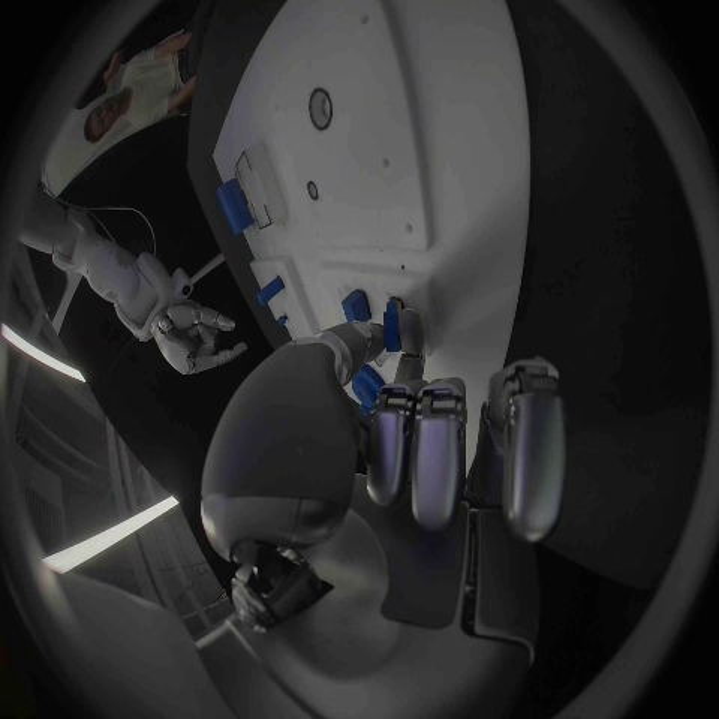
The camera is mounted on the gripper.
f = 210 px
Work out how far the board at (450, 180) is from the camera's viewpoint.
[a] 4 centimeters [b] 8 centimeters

[b] 8 centimeters

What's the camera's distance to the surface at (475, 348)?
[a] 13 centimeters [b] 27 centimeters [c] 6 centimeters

[a] 13 centimeters

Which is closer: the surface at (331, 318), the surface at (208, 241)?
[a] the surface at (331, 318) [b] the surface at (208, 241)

[a] the surface at (331, 318)

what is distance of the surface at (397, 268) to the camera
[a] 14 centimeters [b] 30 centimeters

[a] 14 centimeters

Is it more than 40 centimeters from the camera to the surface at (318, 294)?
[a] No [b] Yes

[a] No

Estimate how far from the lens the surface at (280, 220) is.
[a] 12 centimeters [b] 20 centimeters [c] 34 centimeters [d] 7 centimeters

[b] 20 centimeters

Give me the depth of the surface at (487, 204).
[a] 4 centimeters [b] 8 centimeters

[b] 8 centimeters

